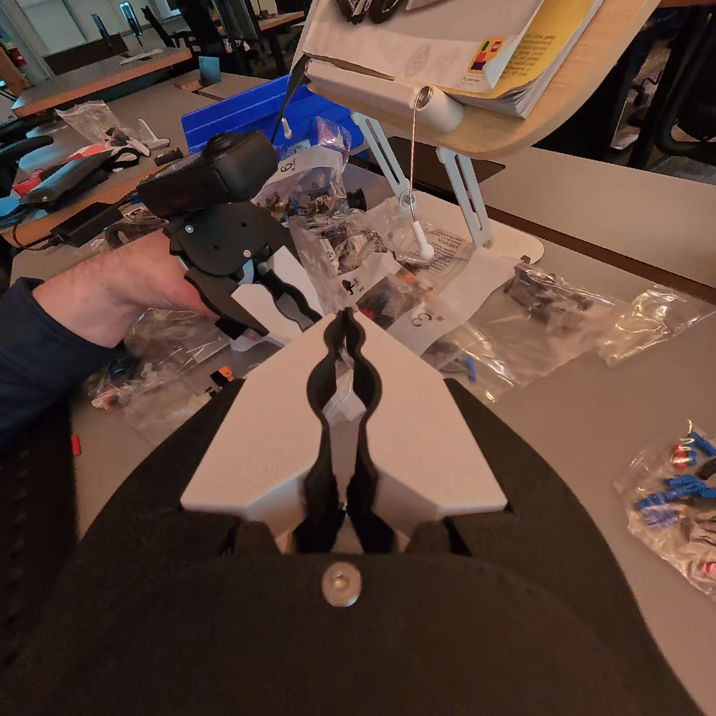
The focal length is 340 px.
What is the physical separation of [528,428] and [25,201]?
86.8cm

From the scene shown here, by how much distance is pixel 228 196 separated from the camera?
0.601ft

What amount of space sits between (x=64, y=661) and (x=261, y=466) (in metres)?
0.036

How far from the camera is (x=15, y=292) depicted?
0.868 feet

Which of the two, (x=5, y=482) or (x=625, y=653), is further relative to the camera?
(x=5, y=482)

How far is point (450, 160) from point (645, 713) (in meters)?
0.294

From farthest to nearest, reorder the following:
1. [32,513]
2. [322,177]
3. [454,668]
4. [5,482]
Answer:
[322,177], [5,482], [32,513], [454,668]

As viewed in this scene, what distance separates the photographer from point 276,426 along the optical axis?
0.262ft

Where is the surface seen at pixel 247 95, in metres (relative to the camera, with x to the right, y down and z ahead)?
(-0.220, -0.516, 0.647)

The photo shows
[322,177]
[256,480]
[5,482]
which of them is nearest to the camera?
[256,480]

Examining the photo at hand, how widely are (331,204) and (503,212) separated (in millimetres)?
216

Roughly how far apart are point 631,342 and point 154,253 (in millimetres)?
380

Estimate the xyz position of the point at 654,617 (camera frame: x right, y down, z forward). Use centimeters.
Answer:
(14.5, 12.7, 18.0)

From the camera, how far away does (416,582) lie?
5.1 cm

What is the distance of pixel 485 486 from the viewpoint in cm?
6.9

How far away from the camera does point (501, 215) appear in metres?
0.414

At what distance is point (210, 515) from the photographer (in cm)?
6.2

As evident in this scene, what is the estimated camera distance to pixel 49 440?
0.973 feet

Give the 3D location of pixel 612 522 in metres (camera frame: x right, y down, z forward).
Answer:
(0.146, 0.094, 0.207)

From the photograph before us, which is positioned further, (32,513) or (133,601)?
(32,513)

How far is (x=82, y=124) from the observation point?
792mm

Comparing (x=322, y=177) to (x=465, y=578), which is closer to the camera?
(x=465, y=578)

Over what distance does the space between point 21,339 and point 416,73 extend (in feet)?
1.164
